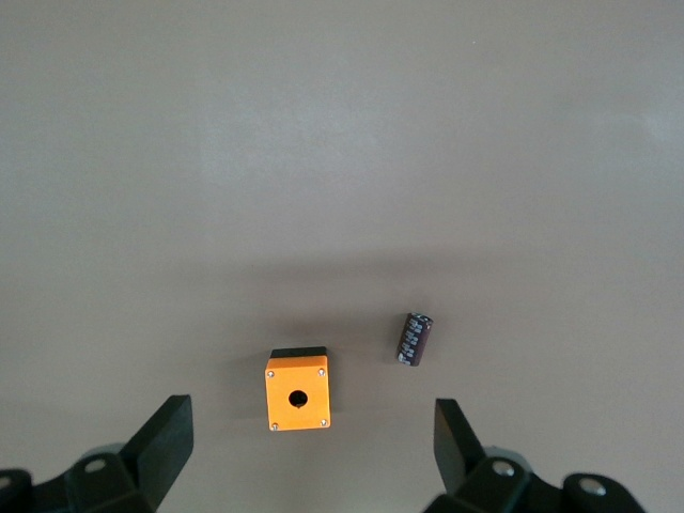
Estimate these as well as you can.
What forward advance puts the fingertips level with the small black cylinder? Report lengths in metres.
0.343 m
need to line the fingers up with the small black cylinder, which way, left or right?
Right
